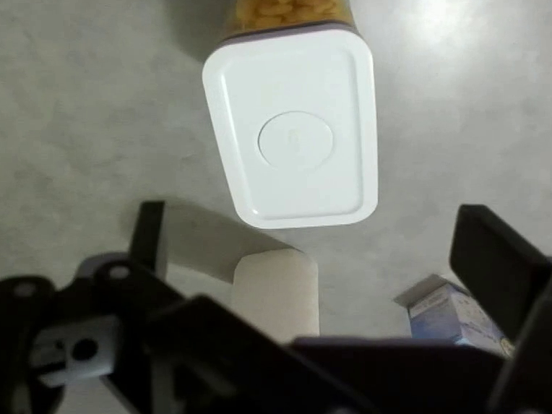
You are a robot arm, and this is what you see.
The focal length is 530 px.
Claim one: the lid at (290, 84) is bigger than the round button at (296, 134). Claim two: the round button at (296, 134) is bigger than the lid at (290, 84). Which claim is true, claim two or claim one?
a) claim one
b) claim two
a)
Which one is the better candidate to be covered up by placing the other over it, the lid at (290, 84) or the round button at (296, 134)?
a) the round button
b) the lid
a)
